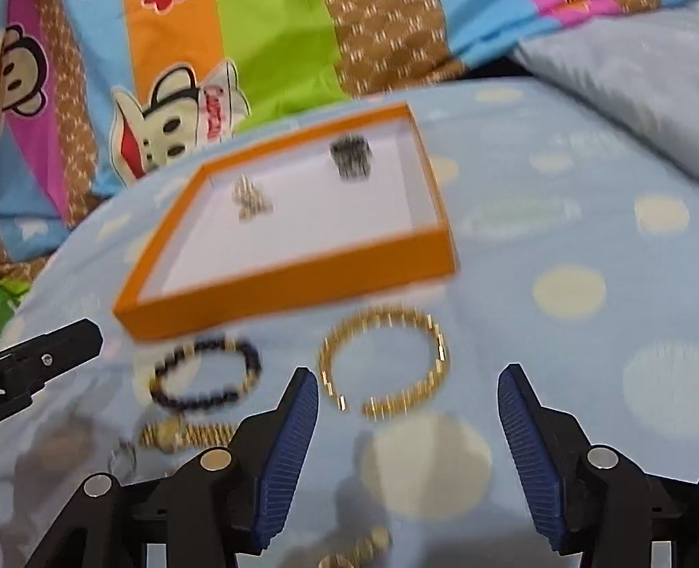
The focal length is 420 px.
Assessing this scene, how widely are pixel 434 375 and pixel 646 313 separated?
0.100m

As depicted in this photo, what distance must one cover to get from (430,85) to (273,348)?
37.4 cm

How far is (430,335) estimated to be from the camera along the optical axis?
0.188m

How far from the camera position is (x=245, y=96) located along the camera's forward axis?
0.503 meters

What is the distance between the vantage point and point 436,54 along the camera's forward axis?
0.436 meters

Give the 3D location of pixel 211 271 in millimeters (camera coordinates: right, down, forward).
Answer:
(-99, -9, 291)

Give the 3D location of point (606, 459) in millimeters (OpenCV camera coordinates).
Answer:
(50, 36, 67)

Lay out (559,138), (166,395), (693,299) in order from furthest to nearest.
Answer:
(559,138) > (166,395) > (693,299)

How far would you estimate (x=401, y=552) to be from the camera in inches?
4.85

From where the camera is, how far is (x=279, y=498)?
81 mm

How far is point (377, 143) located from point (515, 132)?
0.121 meters

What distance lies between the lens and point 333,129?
36.3cm

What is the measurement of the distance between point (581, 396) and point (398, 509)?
0.267 feet

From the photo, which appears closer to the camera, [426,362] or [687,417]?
[687,417]

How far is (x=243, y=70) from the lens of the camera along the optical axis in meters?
0.484

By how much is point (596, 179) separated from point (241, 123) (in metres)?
0.421

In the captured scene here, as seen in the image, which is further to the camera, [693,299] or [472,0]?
[472,0]

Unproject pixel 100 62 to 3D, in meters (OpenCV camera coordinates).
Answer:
(-0.365, -0.303, 0.460)

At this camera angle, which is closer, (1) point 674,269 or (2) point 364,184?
(1) point 674,269

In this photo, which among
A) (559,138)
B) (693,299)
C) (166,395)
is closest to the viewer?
(693,299)

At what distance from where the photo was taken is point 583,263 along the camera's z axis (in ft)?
0.617

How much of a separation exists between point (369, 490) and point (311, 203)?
0.733ft

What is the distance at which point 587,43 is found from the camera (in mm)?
342
